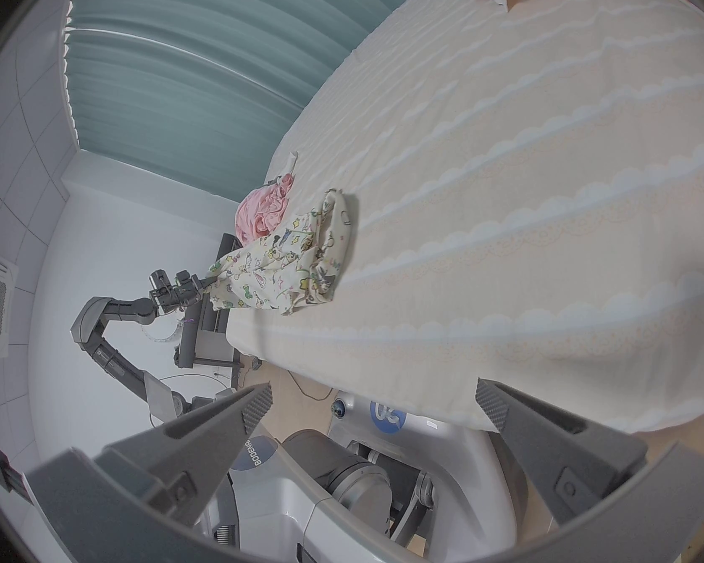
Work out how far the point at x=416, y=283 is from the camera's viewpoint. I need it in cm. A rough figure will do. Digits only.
20

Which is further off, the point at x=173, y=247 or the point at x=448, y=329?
point at x=173, y=247

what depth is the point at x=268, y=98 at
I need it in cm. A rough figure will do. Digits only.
130

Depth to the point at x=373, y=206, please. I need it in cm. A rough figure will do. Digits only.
29

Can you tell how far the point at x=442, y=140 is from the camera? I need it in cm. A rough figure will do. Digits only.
21

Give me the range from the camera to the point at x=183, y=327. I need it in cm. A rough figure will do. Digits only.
203

